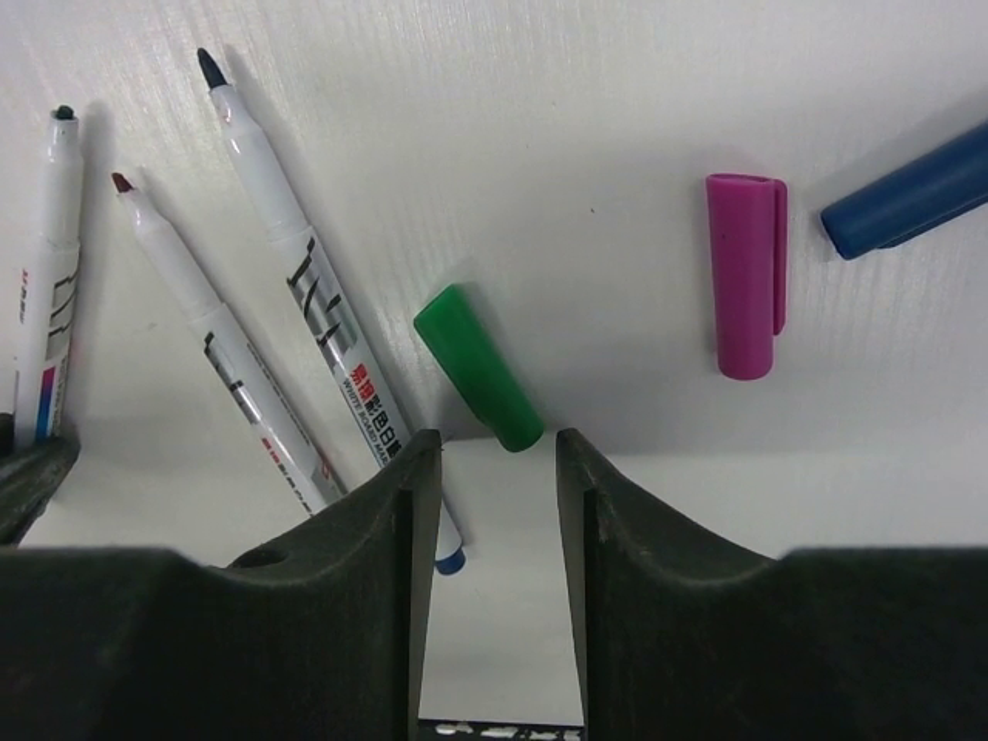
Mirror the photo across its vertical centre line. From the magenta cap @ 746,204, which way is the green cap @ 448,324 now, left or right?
right

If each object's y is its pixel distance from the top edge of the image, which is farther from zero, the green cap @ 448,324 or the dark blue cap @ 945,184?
the green cap

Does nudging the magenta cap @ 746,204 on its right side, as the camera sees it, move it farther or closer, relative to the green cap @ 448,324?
closer

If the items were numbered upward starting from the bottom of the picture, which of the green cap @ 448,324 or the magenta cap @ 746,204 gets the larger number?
the magenta cap

